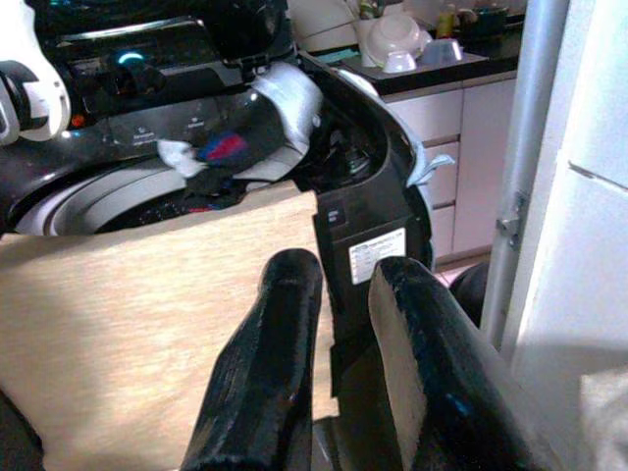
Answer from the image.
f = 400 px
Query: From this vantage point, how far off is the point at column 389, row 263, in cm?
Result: ~9.6 centimeters.
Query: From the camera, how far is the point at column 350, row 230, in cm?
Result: ~39.6 centimeters.
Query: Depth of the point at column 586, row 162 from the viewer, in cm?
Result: ~29.1 centimeters.
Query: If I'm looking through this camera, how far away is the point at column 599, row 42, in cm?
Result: ~25.7 centimeters.
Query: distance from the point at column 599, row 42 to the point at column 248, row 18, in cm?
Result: ~51.3 centimeters.
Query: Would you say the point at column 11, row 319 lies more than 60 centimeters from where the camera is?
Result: No.
